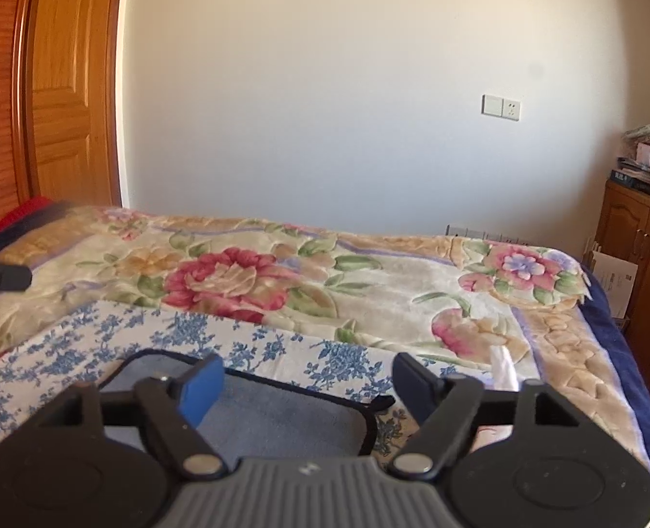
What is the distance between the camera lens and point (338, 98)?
1.411 meters

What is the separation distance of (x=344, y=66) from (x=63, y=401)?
1.555 m

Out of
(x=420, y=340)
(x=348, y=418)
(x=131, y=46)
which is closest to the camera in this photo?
(x=348, y=418)

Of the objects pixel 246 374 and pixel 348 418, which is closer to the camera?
pixel 348 418

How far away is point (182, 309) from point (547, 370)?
22.86 inches

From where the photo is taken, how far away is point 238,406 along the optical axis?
0.336 m

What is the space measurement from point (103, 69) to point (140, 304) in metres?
1.644

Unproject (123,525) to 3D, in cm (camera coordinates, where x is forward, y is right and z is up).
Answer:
(3.5, -2.9, -3.8)

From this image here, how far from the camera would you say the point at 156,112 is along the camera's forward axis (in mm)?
1595

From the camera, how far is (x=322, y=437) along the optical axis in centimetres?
30.5

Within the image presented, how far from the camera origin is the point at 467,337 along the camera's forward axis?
508 mm

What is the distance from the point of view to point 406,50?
1265 millimetres

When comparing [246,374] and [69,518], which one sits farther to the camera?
[246,374]

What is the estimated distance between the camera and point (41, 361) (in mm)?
353

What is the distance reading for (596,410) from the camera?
1.138 ft

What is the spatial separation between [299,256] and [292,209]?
92.8 centimetres

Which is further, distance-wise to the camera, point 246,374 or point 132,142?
point 132,142

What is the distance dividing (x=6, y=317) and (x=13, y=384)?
9.37 inches

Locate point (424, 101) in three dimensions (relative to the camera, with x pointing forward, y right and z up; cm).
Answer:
(133.6, 41.6, 67.0)

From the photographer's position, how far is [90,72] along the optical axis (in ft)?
4.379

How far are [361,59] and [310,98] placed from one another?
11.13 inches

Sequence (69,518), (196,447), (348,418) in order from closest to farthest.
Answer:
1. (69,518)
2. (196,447)
3. (348,418)

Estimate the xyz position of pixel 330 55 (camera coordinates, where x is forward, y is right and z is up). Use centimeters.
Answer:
(134.0, 3.0, 88.4)
